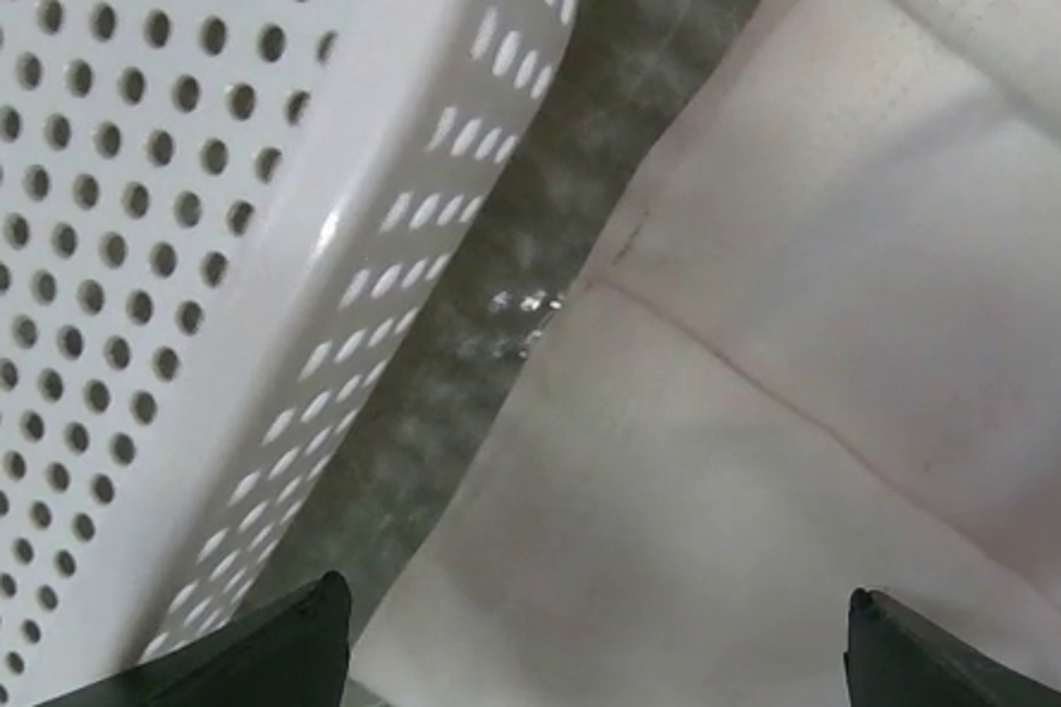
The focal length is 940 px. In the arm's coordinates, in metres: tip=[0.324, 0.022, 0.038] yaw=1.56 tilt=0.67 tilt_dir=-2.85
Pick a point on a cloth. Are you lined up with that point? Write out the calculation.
Cloth: at (983, 311)
Where the gripper would land, going straight down: (636, 555)
Offset right in the image ≈ 0.058 m
Offset up in the image ≈ 0.046 m
Image right, in the arm's axes = (cos(yaw), sin(yaw)) = (cos(1.56), sin(1.56)) = (0.011, 1.000)
Image up, in the arm's axes = (-sin(yaw), cos(yaw)) = (-1.000, 0.011)
Move = offset right × image right + offset up × image up = 0.058 × (0.011, 1.000) + 0.046 × (-1.000, 0.011) = (-0.045, 0.059) m
Goal = tip + move = (0.324, 0.022) + (-0.045, 0.059) = (0.279, 0.081) m
Length of the move = √((-0.045)² + 0.059²) = 0.074 m
Lined up (within 0.02 m)? 0.074 ≥ 0.02, so no
